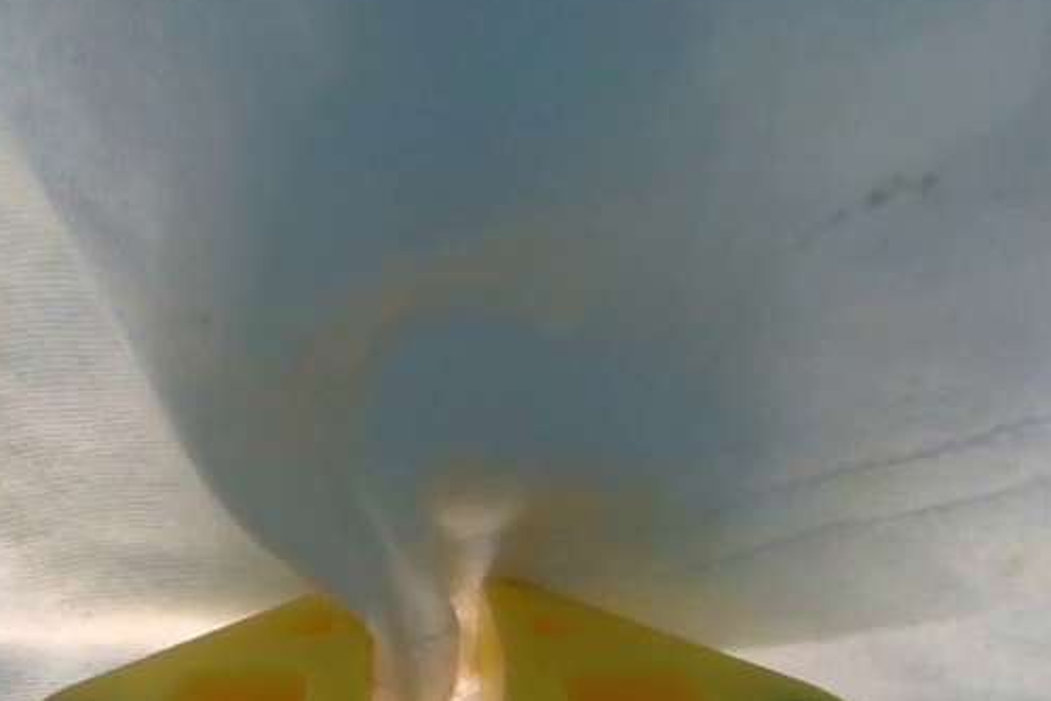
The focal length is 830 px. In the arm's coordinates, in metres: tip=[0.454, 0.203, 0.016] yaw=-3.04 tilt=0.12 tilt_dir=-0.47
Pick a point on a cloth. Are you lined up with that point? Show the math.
Cloth: pixel (376, 201)
Going straight down, the gripper lands at: (432, 612)
Offset right in the picture: about -0.004 m
Offset up in the picture: about 0.049 m
Picture right, in the arm's axes = (cos(yaw), sin(yaw)) = (cos(-3.04), sin(-3.04)) = (-0.995, -0.101)
Picture up, in the arm's axes = (-sin(yaw), cos(yaw)) = (0.101, -0.995)
Move = offset right * picture right + offset up * picture up = -0.004 * (-0.995, -0.101) + 0.049 * (0.101, -0.995) = (0.009, -0.048) m
Goal = tip + move = (0.454, 0.203) + (0.009, -0.048) = (0.463, 0.155) m
Length of the move = sqrt(0.009^2 + (-0.048)^2) = 0.049 m
Lined up (within 0.02 m)? 0.049 >= 0.02, so no
